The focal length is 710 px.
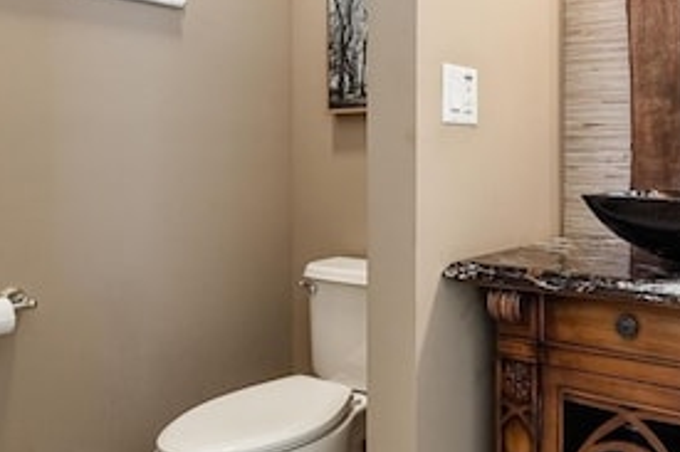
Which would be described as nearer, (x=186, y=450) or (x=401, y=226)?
(x=401, y=226)

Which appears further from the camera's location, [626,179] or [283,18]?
[283,18]

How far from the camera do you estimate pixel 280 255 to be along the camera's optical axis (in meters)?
2.58

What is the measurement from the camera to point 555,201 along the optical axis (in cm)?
176

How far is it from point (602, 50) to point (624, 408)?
89 centimetres

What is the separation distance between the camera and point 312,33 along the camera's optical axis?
2.48 metres

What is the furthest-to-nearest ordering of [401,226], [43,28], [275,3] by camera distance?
[275,3] → [43,28] → [401,226]

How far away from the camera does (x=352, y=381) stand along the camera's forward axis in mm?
2217

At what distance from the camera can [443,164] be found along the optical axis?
1.40 m

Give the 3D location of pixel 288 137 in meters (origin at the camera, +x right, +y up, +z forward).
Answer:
(-0.16, 0.32, 2.57)

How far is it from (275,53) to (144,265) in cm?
81

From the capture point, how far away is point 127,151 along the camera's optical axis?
223cm

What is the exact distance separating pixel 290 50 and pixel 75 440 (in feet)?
4.39

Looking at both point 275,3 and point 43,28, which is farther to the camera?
point 275,3

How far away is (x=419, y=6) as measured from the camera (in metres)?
1.31

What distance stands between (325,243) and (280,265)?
19 cm

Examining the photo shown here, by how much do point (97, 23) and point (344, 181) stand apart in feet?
2.79

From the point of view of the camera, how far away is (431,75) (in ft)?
4.42

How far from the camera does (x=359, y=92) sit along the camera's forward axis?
90.5 inches

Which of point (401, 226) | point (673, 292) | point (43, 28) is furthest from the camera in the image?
point (43, 28)

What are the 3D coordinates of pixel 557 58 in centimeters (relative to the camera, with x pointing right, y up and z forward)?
(56, 43, 173)

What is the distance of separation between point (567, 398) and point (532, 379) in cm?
8

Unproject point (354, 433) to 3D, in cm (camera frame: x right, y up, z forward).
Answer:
(6, -54, 198)
